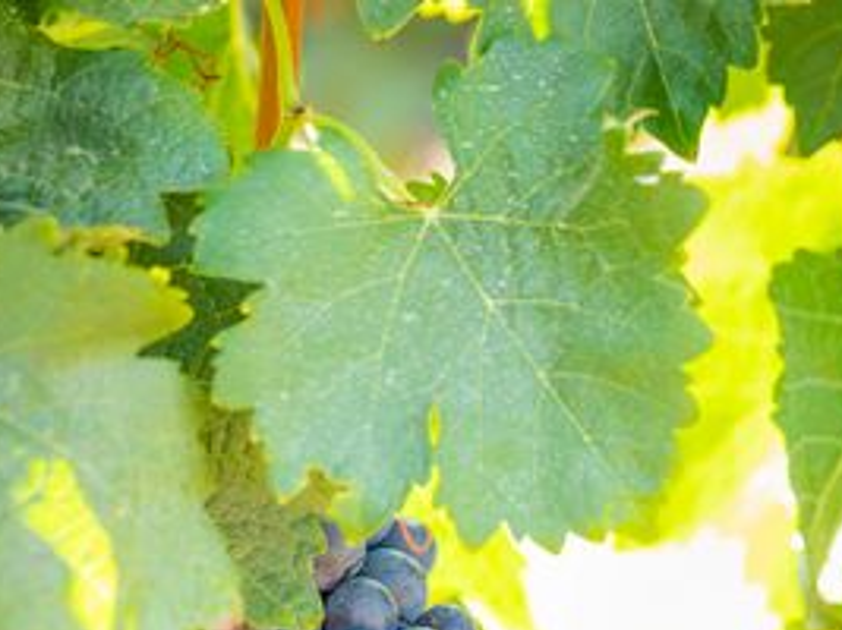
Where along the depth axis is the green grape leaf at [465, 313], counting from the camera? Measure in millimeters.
644 millimeters from the camera.
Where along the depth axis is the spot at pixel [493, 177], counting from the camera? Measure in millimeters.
648 millimeters from the camera.
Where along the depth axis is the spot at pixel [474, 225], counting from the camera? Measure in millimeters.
649 millimeters from the camera.
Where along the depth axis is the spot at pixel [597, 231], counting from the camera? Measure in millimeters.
643 millimeters from the camera.
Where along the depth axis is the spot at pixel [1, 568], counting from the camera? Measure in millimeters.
575 millimeters from the camera.
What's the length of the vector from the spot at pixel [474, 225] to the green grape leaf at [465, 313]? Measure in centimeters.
Estimated: 1.8 centimeters.
